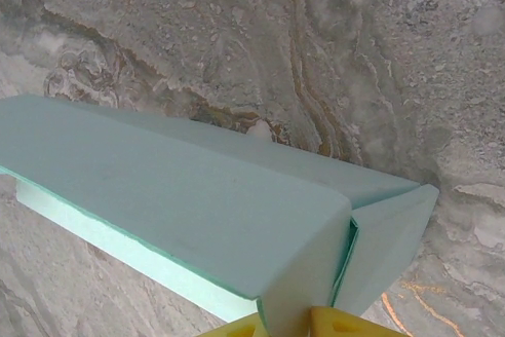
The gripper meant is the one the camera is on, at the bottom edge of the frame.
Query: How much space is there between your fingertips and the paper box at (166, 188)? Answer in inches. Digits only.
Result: 1.9
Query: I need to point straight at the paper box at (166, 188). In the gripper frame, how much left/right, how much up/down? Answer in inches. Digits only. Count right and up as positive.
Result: [-1.3, 0.9]
